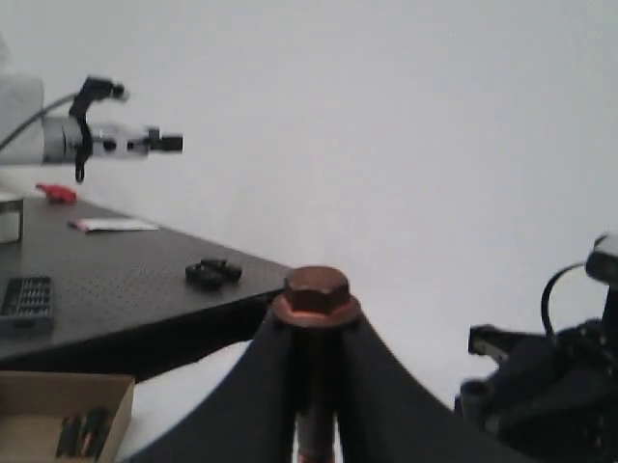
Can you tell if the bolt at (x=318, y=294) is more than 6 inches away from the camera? No
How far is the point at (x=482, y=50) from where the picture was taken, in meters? Approximately 0.757 meters
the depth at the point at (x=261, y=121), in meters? Approximately 1.043 meters
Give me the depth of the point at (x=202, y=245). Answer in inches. Approximately 44.5 inches
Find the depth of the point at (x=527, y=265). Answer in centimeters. Approximately 73.6 centimeters
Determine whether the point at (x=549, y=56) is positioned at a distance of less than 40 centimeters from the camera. No
